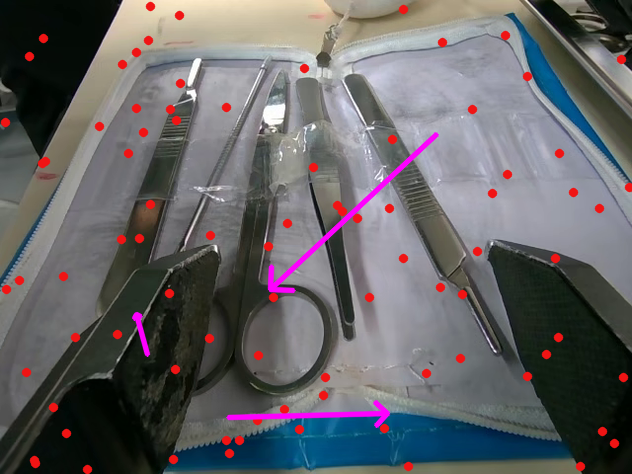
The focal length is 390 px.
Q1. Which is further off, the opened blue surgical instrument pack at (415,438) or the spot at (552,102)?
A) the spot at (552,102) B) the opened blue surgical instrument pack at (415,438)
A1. A

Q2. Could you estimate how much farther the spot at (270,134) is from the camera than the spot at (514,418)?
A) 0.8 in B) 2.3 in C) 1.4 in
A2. B

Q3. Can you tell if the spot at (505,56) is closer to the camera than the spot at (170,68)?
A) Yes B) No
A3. A

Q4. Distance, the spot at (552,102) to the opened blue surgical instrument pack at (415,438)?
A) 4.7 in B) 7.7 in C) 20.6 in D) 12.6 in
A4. A

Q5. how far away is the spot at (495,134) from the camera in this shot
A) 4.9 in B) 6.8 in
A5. A

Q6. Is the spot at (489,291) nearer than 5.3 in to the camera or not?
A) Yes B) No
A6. A

